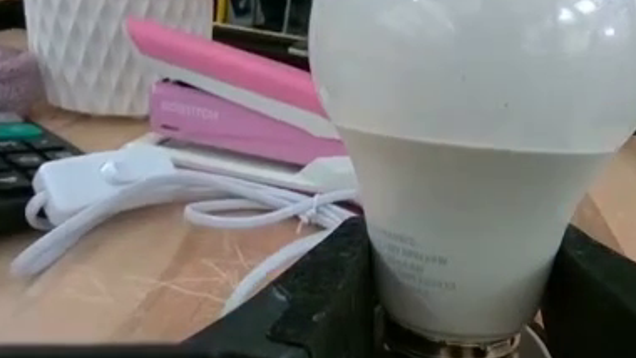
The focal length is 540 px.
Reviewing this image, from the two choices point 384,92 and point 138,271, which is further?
point 138,271

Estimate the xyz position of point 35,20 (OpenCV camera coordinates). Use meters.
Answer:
(-0.171, -0.097, 0.350)

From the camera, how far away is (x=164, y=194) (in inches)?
10.46

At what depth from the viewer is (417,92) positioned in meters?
0.07

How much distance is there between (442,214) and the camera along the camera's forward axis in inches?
2.99

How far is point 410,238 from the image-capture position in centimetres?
8.2

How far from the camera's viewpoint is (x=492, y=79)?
0.06m

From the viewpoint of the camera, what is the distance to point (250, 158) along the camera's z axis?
0.30 metres

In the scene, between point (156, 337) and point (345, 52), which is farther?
point (156, 337)

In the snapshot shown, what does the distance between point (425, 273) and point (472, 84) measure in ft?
0.11

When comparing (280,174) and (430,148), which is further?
(280,174)

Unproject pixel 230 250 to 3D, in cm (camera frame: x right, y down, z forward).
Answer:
(-3.8, 3.2, 25.3)

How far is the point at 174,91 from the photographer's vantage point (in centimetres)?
29.7

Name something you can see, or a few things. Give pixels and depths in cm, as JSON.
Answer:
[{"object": "bulb", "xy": [487, 76], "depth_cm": 6.4}]

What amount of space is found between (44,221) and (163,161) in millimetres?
55

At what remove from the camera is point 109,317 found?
0.21 meters

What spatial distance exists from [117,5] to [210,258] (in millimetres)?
179

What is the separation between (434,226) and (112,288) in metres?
0.18
